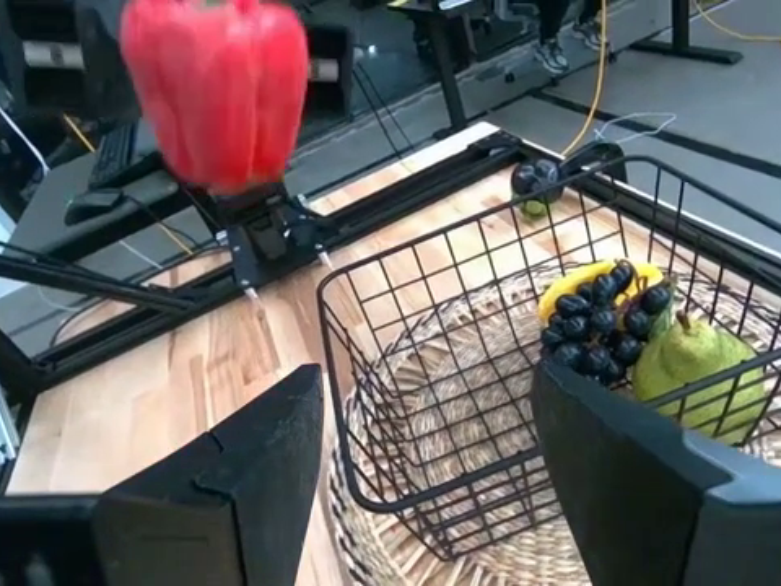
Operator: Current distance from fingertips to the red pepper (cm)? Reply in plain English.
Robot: 16.6 cm.
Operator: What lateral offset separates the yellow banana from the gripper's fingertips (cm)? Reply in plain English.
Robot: That's 14.2 cm right.
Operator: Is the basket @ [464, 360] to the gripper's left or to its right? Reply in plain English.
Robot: right
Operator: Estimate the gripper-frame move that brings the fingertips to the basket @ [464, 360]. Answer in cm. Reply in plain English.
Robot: The gripper should go 6.0 cm right, 17.2 cm down and 33.3 cm forward.
